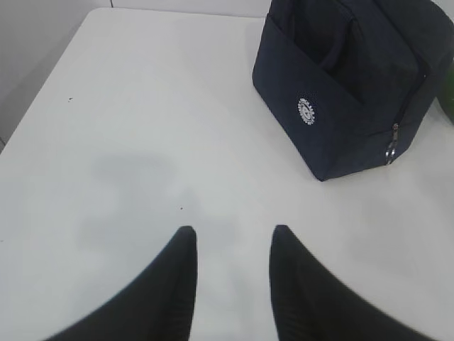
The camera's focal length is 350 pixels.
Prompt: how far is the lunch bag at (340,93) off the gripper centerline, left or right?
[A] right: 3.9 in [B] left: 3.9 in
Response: A

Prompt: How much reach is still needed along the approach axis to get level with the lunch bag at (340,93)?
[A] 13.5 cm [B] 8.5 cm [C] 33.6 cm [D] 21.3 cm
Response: D

